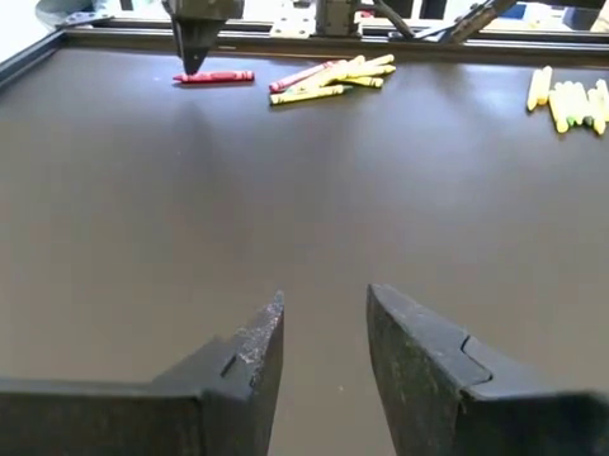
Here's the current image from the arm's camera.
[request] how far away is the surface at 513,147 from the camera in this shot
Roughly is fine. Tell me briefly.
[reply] It's 0.36 meters away.
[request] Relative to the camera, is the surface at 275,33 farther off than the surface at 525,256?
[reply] Yep.
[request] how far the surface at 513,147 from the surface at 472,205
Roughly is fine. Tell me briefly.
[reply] My estimate is 0.10 meters.
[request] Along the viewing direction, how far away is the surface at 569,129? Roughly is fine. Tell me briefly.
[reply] Close to 0.39 meters.
